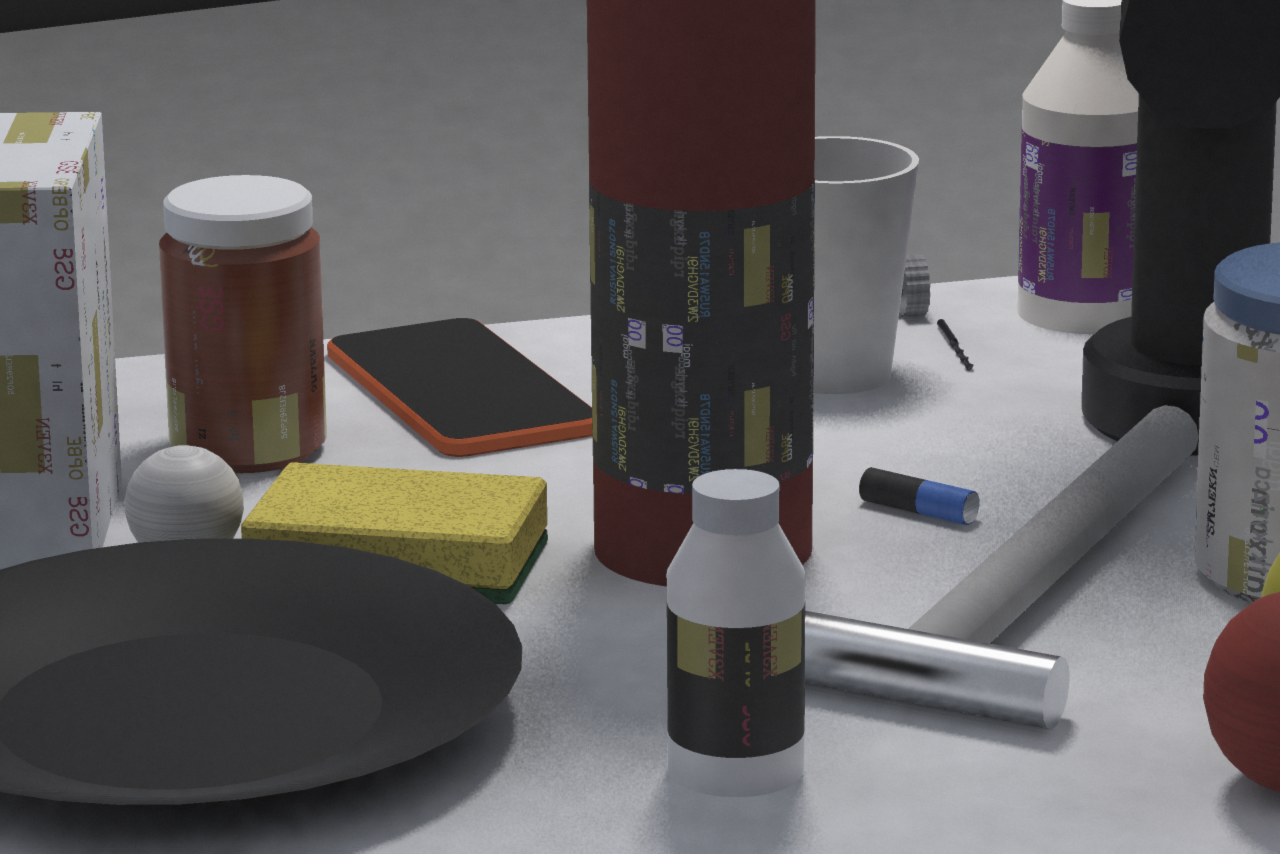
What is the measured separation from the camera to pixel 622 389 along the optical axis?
1606 mm

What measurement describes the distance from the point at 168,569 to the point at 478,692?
0.176 meters

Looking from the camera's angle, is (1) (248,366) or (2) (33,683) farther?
(1) (248,366)

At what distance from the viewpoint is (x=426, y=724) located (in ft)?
4.816

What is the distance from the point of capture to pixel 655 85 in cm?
155.5

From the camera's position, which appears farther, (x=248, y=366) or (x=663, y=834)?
(x=248, y=366)

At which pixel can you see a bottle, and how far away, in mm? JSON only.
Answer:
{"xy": [1078, 178], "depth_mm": 1886}

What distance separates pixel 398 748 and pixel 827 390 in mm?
445

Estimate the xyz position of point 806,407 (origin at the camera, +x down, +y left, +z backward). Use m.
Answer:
(-0.008, -0.066, -1.623)

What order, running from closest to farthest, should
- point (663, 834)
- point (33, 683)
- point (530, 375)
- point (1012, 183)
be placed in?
1. point (663, 834)
2. point (33, 683)
3. point (530, 375)
4. point (1012, 183)

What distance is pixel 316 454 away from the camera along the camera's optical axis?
1.768 metres

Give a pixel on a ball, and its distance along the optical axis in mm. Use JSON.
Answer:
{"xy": [183, 497], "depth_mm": 1623}

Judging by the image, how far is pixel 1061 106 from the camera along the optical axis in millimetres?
1880

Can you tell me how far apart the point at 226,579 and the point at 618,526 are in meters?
0.156

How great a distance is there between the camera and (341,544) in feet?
5.284

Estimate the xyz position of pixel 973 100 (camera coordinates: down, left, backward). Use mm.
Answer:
(-394, -403, -4977)

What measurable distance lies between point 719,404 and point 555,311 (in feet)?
8.660

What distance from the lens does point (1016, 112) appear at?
16.158 ft

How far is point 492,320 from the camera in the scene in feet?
13.791
